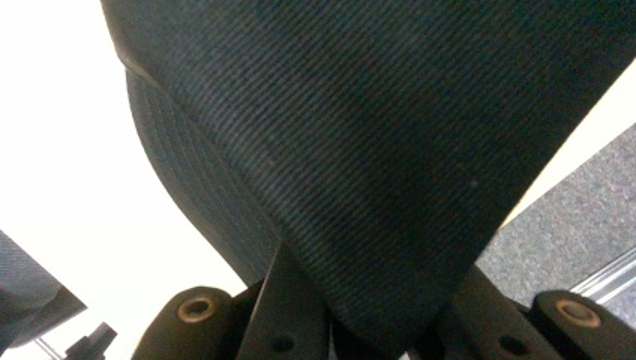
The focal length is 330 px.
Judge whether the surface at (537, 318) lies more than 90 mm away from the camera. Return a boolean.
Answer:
false
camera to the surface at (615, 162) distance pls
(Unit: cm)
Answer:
86.0 cm
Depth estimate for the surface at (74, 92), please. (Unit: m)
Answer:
0.213 m
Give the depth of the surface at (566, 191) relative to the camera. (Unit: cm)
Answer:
87.7 cm
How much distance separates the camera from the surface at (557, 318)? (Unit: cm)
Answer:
5.9 cm
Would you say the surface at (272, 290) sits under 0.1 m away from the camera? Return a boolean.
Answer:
true
